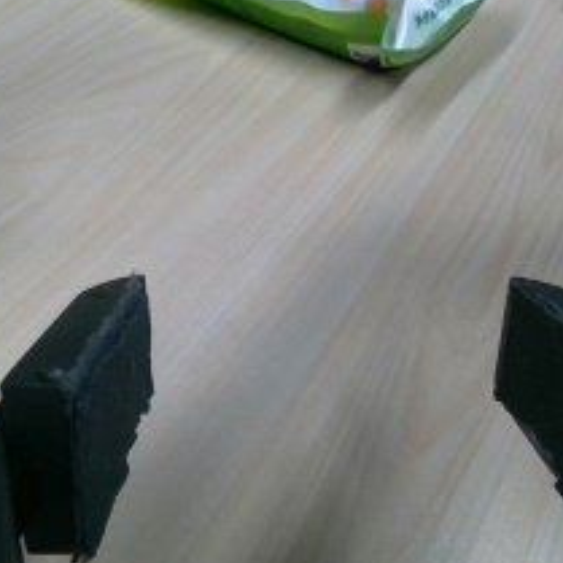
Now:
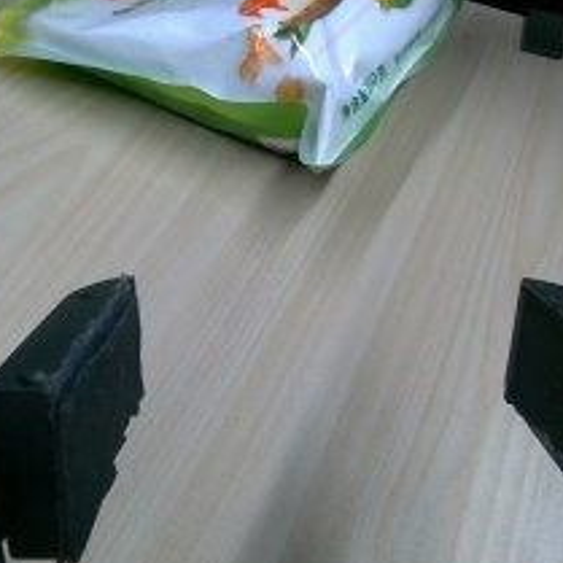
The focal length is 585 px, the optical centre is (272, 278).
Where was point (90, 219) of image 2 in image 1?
[214, 95]
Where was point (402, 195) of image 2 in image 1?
[458, 99]
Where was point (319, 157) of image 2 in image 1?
[396, 50]
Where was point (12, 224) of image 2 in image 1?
[155, 93]
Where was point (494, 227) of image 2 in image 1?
[531, 126]
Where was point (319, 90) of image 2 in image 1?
[399, 1]
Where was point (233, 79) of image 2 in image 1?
out of view
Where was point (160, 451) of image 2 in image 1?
[269, 231]
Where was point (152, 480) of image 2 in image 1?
[264, 246]
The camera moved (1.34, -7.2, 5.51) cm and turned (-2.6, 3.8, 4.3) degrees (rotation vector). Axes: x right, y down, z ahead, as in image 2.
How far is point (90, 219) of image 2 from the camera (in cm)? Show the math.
Same point in image 1: (214, 95)
Lens distortion: small
Corrected for the turn = (214, 95) rotated by (2.6, -3.8, -4.3) degrees = (158, 70)
Shift in y = 70 − 219 = -149 px
Pixels from centre = 70 − 278 = -208 px
Depth = (focal length × move down − pixels from centre × move ahead) / shift = (585 × (-7.2) − (-208) × 5.51) / (-149) = (-4212 − (-1146.08)) / (-149) = -3065.92 / (-149) = 20.6 cm
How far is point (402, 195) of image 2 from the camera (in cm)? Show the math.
Same point in image 1: (458, 99)
Lens distortion: small
Corrected for the turn = (458, 99) rotated by (2.6, -3.8, -4.3) degrees = (404, 61)
Shift in y = 61 − 195 = -134 px
Pixels from centre = 61 − 278 = -217 px
Depth = (focal length × move down − pixels from centre × move ahead) / shift = (585 × (-7.2) − (-217) × 5.51) / (-134) = (-4212 − (-1195.67)) / (-134) = -3016.33 / (-134) = 22.5 cm
